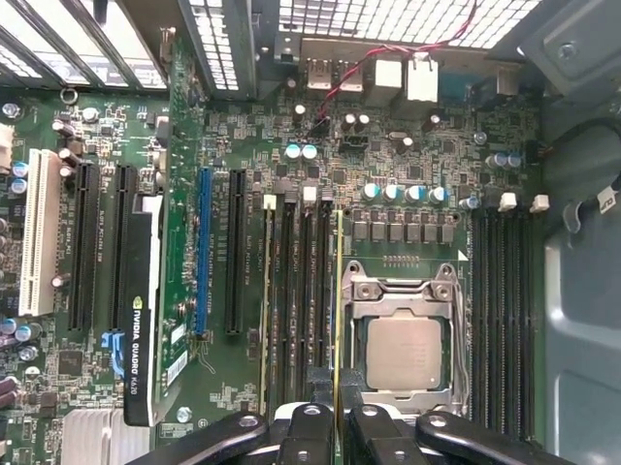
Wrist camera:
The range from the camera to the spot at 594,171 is 20.2 centimetres.
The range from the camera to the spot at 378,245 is 22.5 centimetres.
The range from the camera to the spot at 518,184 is 23.6 centimetres.
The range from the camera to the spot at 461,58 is 20.6 centimetres.
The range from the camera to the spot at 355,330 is 21.8 centimetres.
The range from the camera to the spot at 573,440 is 21.1 centimetres.
